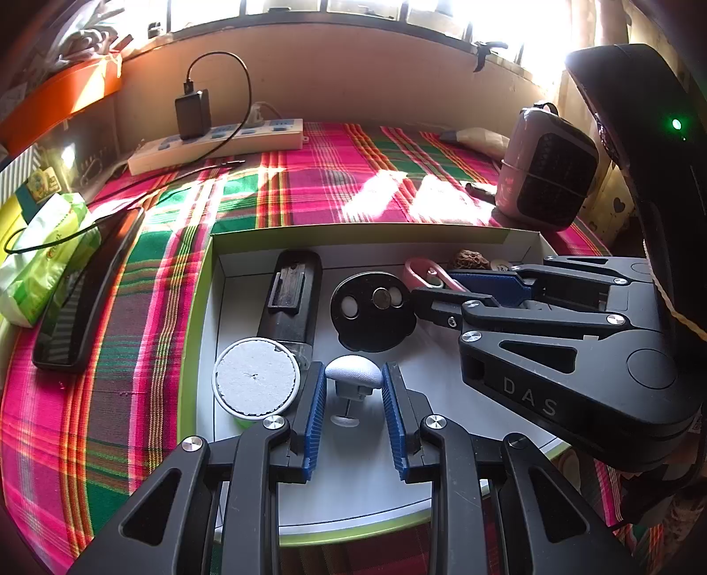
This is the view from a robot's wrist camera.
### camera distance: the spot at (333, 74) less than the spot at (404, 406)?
no

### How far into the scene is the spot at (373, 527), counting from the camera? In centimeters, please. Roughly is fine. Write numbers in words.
six centimetres

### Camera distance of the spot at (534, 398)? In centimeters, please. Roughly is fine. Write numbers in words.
six centimetres

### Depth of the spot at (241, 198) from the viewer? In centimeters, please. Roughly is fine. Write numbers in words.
twenty-two centimetres

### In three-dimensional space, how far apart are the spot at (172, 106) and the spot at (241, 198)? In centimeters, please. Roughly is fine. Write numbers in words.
thirty-five centimetres

